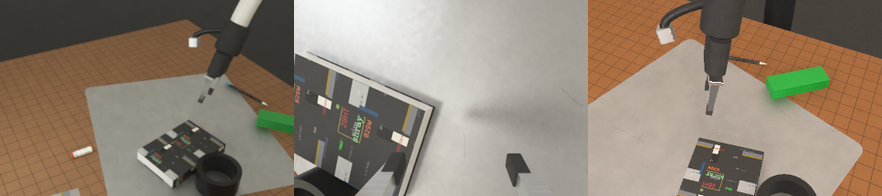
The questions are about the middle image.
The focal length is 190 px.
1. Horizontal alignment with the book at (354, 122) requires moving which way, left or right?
Left
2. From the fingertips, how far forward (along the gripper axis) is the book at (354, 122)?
Approximately 0.080 m
